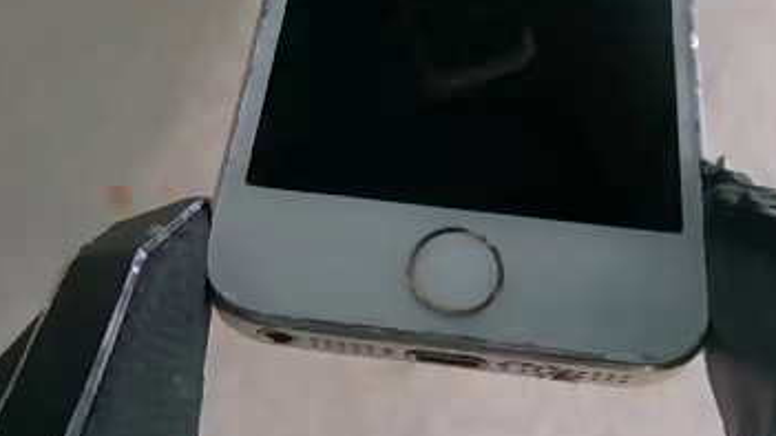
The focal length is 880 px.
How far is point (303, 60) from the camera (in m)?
0.106
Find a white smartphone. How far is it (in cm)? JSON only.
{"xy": [460, 182], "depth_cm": 9.7}
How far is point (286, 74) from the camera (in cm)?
10.5
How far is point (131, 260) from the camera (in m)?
0.077
